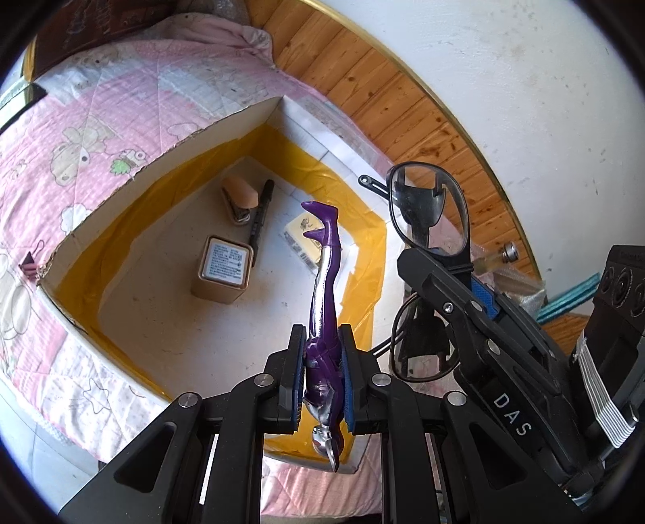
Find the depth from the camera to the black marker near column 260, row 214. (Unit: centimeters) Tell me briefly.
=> Around 29.8 centimeters.
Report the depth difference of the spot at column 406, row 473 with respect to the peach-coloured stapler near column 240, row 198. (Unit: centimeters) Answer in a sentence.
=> That's about -22.2 centimeters.
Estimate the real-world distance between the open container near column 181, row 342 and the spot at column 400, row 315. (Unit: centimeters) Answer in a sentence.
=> It comes to 19.2 centimeters.
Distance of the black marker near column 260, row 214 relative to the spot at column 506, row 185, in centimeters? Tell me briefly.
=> Best guess: 74.2 centimeters.
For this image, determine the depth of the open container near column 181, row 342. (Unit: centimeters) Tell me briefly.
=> 20.1 centimeters.
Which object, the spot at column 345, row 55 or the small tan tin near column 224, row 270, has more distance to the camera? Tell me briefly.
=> The spot at column 345, row 55, I'd say.
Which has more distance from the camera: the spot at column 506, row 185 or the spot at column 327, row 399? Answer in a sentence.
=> The spot at column 506, row 185 is further away.
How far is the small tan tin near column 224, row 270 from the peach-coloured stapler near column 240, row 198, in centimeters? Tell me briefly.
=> approx 10.0 centimeters
